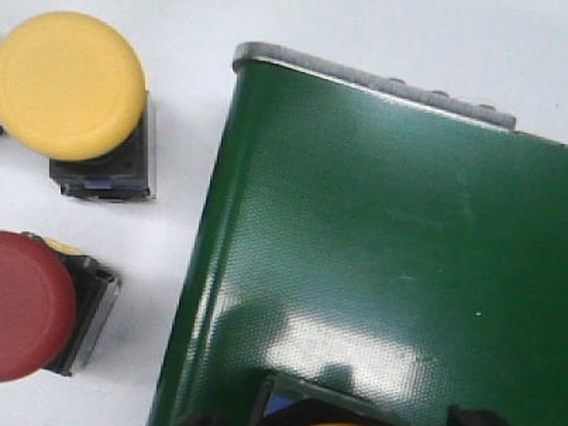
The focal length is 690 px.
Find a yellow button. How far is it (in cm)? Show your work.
Pixel: (65, 75)
Opposite edges: (12, 31), (121, 141)
Size in the image = √((121 − 12)² + (141 − 31)²) = 155 px
Actual size ≈ 3.8 cm
Distance = focal length × actual size / size in the image = 690 × 3.8 / 155 = 16.9 cm
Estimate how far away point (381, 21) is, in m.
0.268
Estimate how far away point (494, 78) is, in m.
0.274
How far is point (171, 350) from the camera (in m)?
0.189
